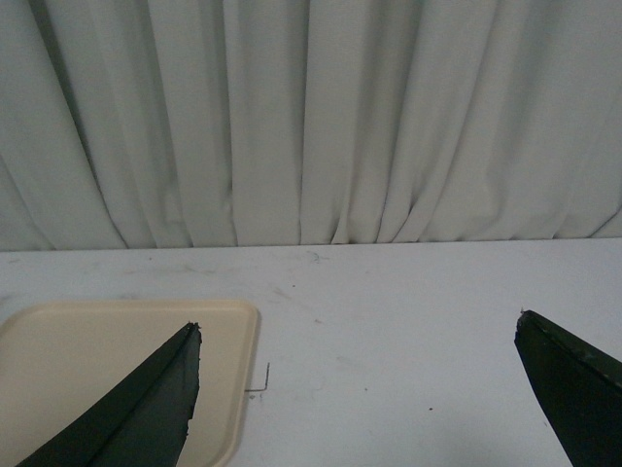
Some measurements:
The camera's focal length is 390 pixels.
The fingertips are 25.9 cm off the table.
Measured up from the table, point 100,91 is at 24.8 cm.
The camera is 32.9 cm above the table.
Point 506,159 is 14.9 cm above the table.
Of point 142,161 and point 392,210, point 392,210 is lower.
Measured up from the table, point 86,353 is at 0.0 cm.
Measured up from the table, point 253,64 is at 27.7 cm.
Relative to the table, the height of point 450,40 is 30.1 cm.
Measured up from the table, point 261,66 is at 27.4 cm.
